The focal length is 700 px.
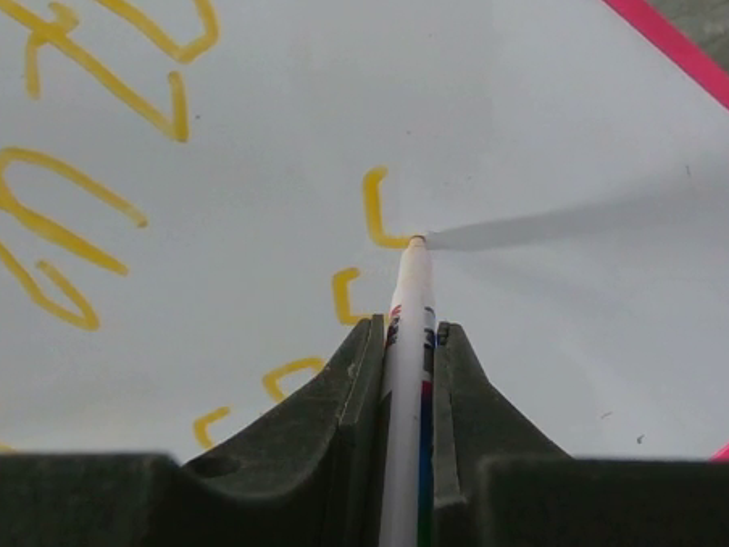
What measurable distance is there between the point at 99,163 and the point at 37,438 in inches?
4.05

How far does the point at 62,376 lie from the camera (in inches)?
8.71

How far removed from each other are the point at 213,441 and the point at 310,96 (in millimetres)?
120

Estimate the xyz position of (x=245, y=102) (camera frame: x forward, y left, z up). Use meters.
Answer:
(0.170, 0.028, 0.041)

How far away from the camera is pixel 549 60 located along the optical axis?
0.16 metres

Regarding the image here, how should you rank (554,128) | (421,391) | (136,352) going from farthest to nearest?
(136,352)
(554,128)
(421,391)

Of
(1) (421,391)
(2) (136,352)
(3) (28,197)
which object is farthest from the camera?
(2) (136,352)

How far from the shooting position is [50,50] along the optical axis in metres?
0.17

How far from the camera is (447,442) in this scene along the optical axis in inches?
3.20

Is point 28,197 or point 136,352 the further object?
point 136,352

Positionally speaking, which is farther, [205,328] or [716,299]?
[205,328]

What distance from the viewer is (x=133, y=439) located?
23.3cm

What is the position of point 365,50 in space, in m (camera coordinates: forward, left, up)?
(0.160, 0.000, 0.051)

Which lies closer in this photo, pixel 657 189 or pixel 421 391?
pixel 421 391

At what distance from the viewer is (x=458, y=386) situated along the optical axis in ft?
0.33

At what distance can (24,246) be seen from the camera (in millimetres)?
198

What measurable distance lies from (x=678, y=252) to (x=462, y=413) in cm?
11.6

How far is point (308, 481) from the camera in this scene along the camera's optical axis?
0.215 ft

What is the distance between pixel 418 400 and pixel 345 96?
3.37 inches

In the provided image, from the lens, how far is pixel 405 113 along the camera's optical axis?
0.548 feet

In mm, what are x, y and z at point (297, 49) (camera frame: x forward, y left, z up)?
(162, 15, 52)

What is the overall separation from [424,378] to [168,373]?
0.12 meters

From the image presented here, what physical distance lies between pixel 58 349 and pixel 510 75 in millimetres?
151
